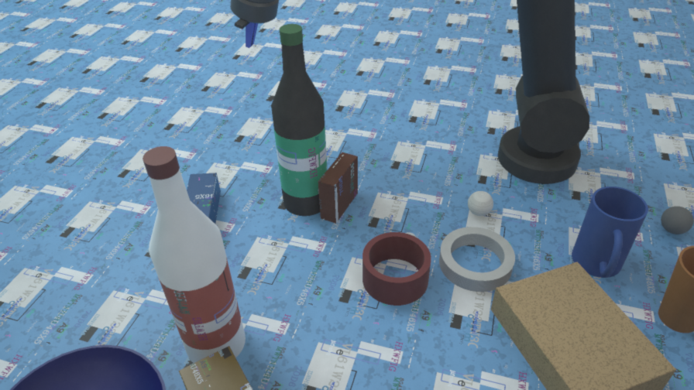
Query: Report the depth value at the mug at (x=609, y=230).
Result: 723 mm
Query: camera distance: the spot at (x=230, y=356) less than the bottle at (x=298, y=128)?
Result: Yes
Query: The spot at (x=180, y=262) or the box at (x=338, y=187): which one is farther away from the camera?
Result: The box at (x=338, y=187)
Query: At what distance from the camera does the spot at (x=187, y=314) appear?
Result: 610 mm
